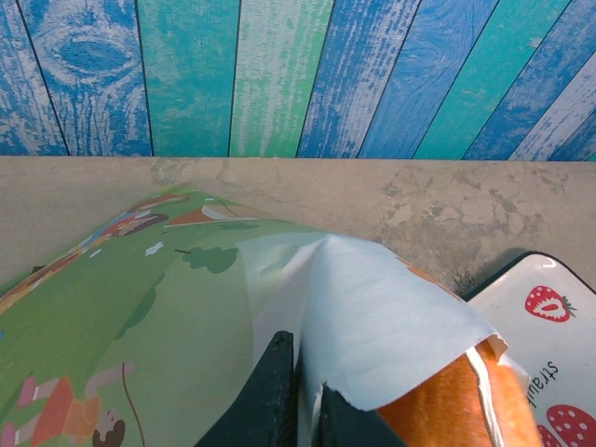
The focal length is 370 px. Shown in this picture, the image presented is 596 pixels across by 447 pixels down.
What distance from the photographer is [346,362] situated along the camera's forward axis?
0.078 meters

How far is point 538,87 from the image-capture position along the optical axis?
0.514 metres

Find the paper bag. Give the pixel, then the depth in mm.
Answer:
[372, 317], 88 mm

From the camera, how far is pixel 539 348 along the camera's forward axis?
0.383 metres

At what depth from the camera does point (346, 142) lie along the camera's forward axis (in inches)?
20.35

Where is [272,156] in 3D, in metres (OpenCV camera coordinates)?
(-0.038, -0.093, 0.507)

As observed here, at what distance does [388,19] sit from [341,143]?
170 mm

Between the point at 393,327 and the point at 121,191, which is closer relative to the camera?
the point at 393,327

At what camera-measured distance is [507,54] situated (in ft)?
1.509

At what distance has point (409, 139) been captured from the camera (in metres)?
0.538

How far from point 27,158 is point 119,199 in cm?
11.7

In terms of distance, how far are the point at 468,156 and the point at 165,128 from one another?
0.470 meters

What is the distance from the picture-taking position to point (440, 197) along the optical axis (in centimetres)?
50.7

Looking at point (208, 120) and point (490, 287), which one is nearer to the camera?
point (490, 287)

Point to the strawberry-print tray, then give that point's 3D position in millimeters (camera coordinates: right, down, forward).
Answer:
[545, 327], at (274, 115, 401)

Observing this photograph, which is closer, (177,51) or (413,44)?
(177,51)

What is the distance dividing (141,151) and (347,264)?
16.49 inches

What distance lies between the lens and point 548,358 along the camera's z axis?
1.240 feet

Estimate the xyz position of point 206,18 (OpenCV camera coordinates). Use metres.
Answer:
(-0.092, -0.202, 0.354)
